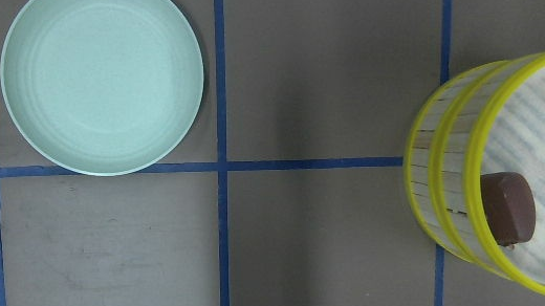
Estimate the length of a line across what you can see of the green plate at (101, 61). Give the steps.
Physical size ~ 19.9 cm
Edge pixels: (1, 73), (202, 73)
Size in pixels = 202 - 1 = 201 px
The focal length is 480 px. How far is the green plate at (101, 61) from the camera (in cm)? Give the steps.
Depth = focal length * physical size / size in pixels = 480 * 19.9 / 201 = 47.5 cm
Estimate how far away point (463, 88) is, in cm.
46.8
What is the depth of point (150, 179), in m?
0.520
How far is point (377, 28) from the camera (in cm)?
51.5
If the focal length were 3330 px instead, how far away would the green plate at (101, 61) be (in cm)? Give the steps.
Depth = focal length * physical size / size in pixels = 3330 * 19.9 / 201 = 329.7 cm
